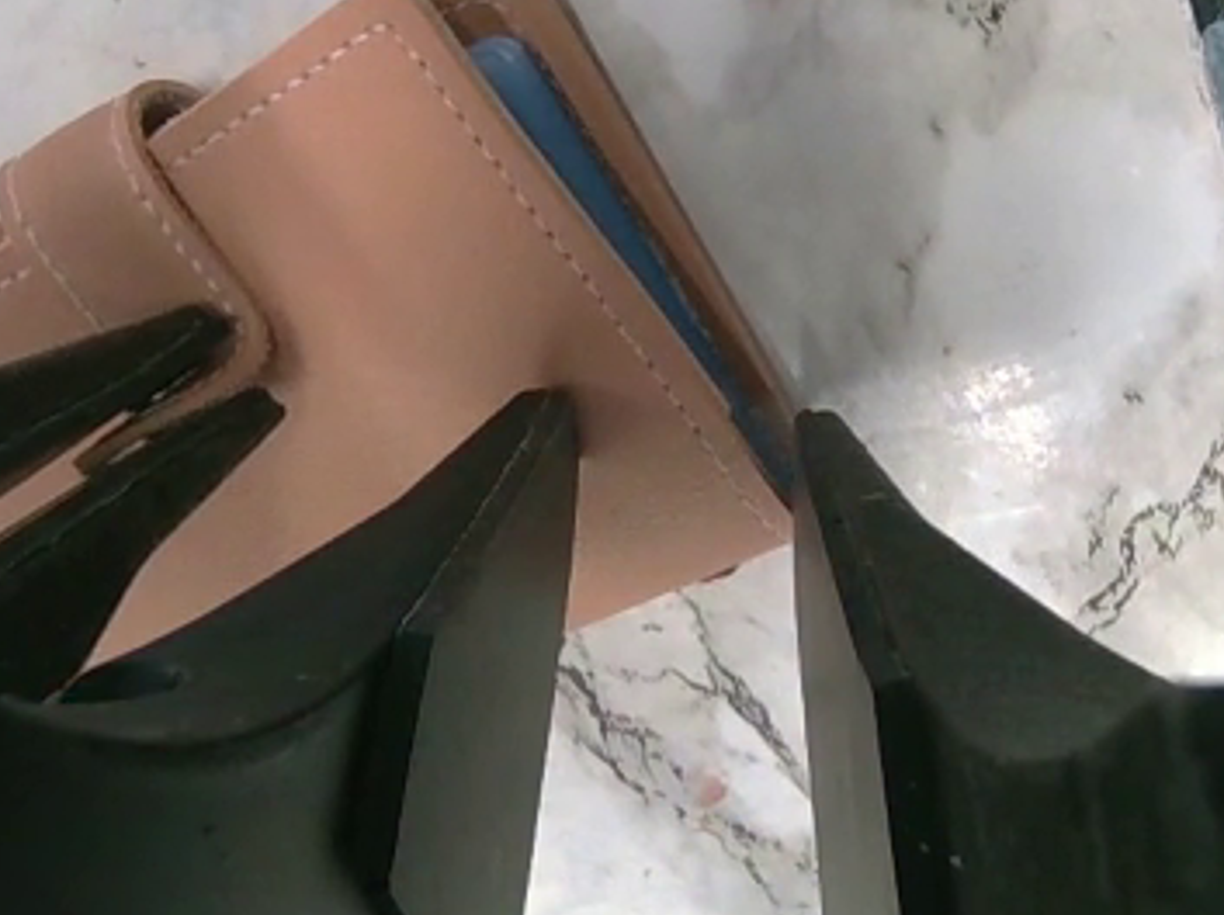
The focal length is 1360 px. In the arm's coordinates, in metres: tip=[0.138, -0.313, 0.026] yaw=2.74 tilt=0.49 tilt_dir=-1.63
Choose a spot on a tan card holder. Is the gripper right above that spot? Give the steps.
Tan card holder: pixel (410, 275)
Going straight down, the gripper lands at: (674, 441)
Offset right in the picture: about -0.028 m
Offset up in the picture: about 0.020 m
Picture right, in the arm's axes = (cos(yaw), sin(yaw)) = (cos(2.74), sin(2.74)) = (-0.920, 0.391)
Picture up, in the arm's axes = (-sin(yaw), cos(yaw)) = (-0.391, -0.920)
Move = offset right * picture right + offset up * picture up = -0.028 * (-0.920, 0.391) + 0.020 * (-0.391, -0.920) = (0.018, -0.029) m
New position = tip + move = (0.138, -0.313) + (0.018, -0.029) = (0.156, -0.342) m
Length of the move = sqrt(0.018^2 + (-0.029)^2) = 0.034 m
Lined up (within 0.02 m)? 0.034 >= 0.02, so no
